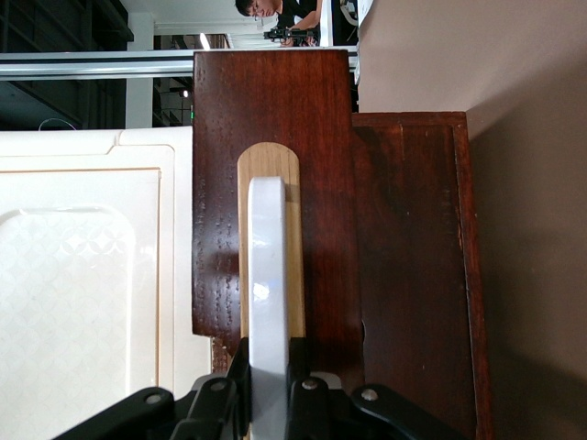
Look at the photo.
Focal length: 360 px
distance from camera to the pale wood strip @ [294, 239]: 16.0 centimetres.
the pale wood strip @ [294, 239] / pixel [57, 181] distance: 22.7 centimetres.
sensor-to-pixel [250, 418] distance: 12.9 centimetres.
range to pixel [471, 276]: 26.8 centimetres.
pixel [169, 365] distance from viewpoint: 26.9 centimetres.
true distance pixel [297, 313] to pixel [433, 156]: 18.9 centimetres.
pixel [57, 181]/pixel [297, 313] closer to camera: Pixel [297, 313].
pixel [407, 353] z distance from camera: 26.6 centimetres.
